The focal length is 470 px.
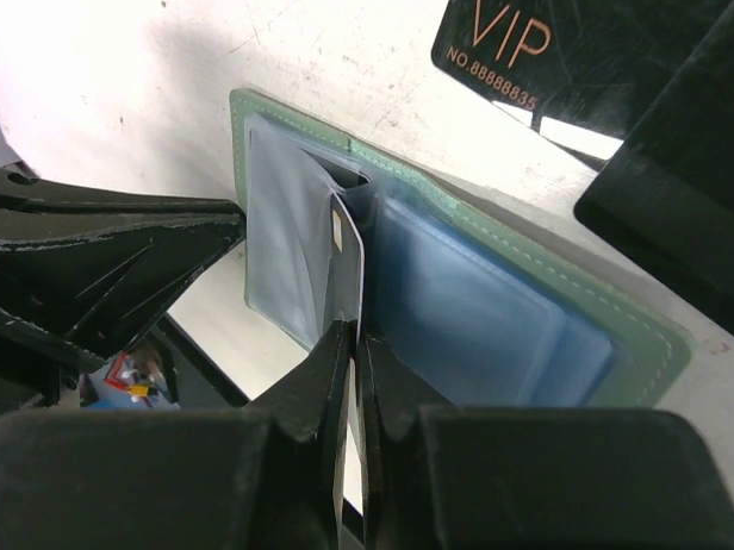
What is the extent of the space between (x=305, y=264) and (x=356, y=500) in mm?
143

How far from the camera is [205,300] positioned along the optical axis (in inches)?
11.07

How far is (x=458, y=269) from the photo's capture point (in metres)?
0.12

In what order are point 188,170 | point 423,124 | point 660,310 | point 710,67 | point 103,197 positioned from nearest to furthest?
point 710,67, point 660,310, point 423,124, point 103,197, point 188,170

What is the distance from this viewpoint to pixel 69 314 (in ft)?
0.58

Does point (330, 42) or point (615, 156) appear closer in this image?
point (615, 156)

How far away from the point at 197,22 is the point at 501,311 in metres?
0.15

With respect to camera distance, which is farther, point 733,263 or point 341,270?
point 341,270

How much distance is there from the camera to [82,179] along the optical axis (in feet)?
1.18

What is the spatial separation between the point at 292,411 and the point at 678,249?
7.9 cm

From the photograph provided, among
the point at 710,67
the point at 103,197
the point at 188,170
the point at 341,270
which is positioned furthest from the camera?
the point at 188,170

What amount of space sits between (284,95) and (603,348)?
4.79 inches

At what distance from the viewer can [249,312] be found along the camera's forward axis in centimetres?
24.3

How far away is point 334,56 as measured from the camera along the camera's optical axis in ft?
0.44

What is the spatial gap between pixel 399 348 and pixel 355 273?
0.03 metres

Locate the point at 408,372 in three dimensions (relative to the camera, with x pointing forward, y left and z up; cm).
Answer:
(9.9, -0.9, -2.0)

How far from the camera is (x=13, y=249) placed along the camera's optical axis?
14.8 cm

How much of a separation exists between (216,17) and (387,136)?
85mm

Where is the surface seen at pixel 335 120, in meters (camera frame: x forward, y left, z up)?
(0.143, 0.010, 0.047)

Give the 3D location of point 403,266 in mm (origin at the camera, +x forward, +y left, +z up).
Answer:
(132, -10, 3)

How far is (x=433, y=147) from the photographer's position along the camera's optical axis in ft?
0.40

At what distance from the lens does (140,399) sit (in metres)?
0.49

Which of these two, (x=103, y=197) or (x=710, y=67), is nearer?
(x=710, y=67)
